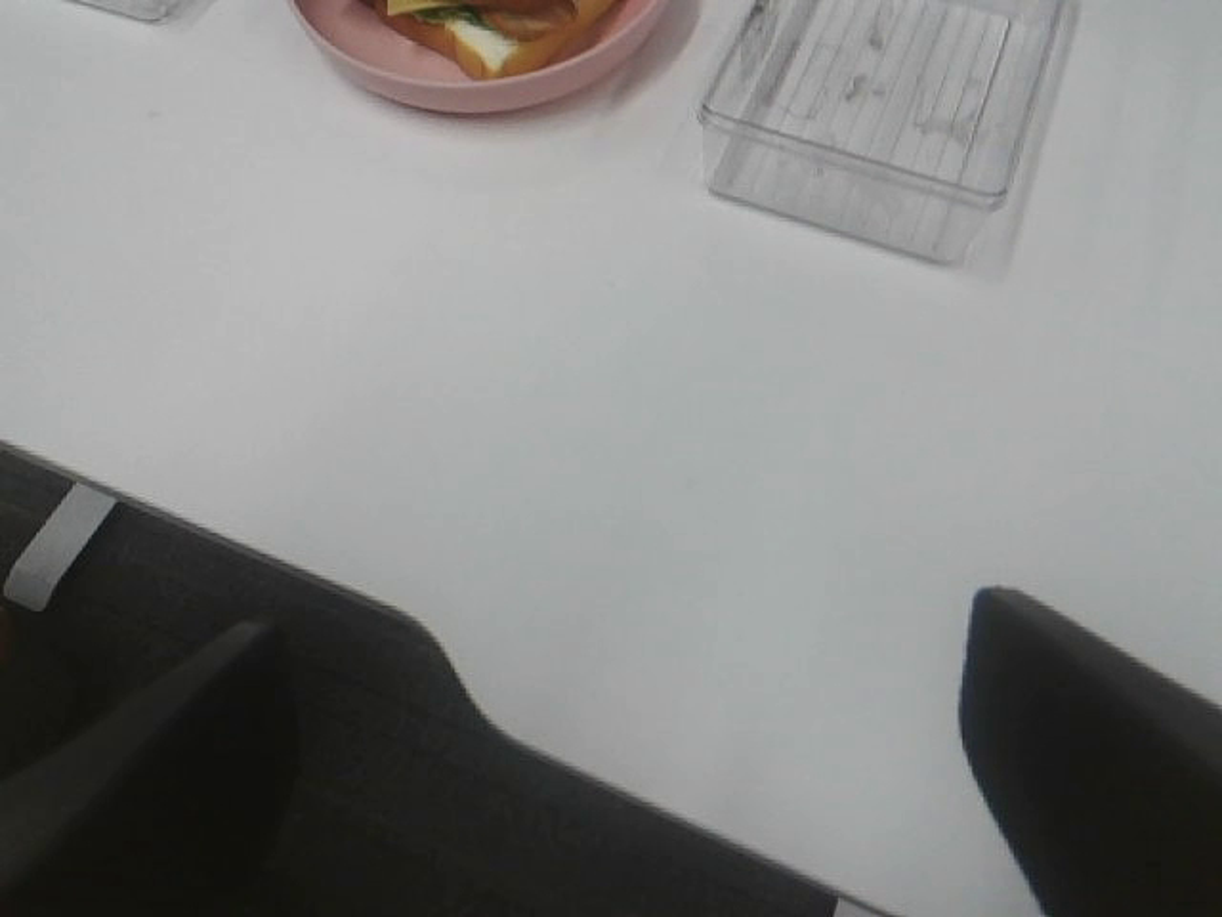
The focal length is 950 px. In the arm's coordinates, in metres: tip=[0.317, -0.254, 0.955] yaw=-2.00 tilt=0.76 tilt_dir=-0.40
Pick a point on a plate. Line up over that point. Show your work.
Plate: at (384, 62)
Going straight down, the gripper lands at: (612, 768)
Offset right in the image: about -0.112 m
Offset up in the image: about 0.337 m
Image right, in the arm's axes = (cos(yaw), sin(yaw)) = (cos(-2.00), sin(-2.00)) = (-0.416, -0.909)
Image up, in the arm's axes = (-sin(yaw), cos(yaw)) = (0.909, -0.416)
Move = offset right * image right + offset up * image up = -0.112 * (-0.416, -0.909) + 0.337 * (0.909, -0.416) = (0.353, -0.038) m
Goal = tip + move = (0.317, -0.254) + (0.353, -0.038) = (0.670, -0.292) m
Distance to move = sqrt(0.353^2 + (-0.038)^2) = 0.355 m
Lined up before the move (within 0.02 m)? 0.355 >= 0.02, so no
